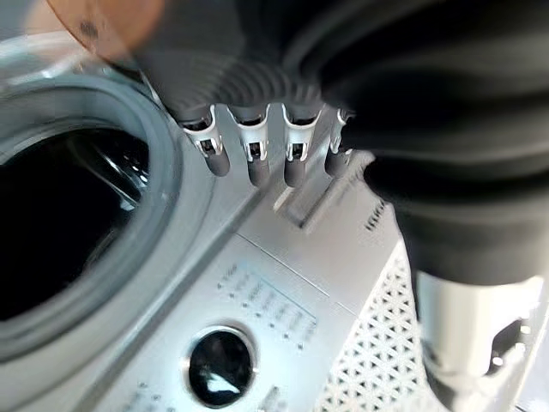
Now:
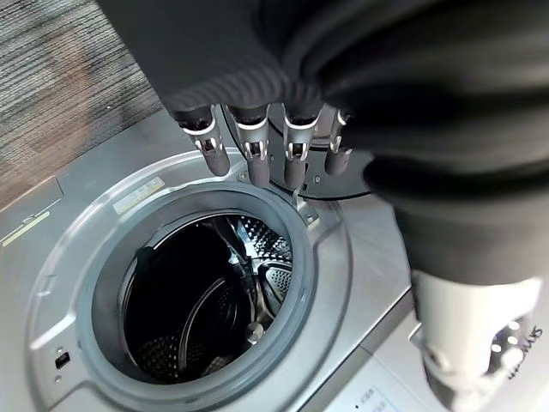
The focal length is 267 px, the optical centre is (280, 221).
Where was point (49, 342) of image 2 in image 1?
out of view
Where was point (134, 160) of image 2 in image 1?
out of view
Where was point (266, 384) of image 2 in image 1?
[119, 292]
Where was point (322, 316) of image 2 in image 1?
[187, 209]
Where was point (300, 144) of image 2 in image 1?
on the gripper
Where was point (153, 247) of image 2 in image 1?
out of view
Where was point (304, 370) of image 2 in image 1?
[166, 268]
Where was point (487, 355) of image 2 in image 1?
on the gripper
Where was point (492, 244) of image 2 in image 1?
on the gripper
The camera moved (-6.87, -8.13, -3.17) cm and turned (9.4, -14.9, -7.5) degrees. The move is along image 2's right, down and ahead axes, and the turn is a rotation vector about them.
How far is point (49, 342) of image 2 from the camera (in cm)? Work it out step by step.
Match in image 1: out of view, so can't triangulate
Estimated depth ≈ 33.5 cm
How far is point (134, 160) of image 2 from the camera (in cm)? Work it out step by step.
Match in image 1: out of view, so can't triangulate
Estimated depth ≈ 46.9 cm
